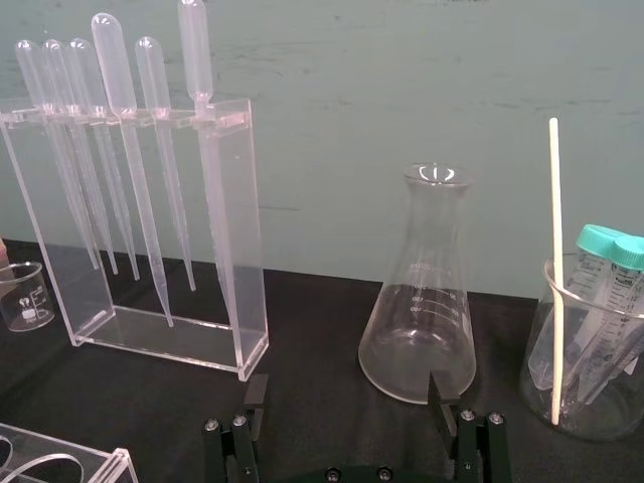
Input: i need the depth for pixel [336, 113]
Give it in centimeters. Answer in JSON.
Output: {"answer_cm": 60.6}
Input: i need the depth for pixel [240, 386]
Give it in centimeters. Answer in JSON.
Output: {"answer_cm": 28.0}
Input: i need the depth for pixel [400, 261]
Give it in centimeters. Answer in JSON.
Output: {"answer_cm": 25.5}
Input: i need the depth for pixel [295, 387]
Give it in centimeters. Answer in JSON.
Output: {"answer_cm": 27.9}
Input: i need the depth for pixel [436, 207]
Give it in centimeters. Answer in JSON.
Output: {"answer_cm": 22.7}
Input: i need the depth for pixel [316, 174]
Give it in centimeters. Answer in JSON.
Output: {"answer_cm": 65.7}
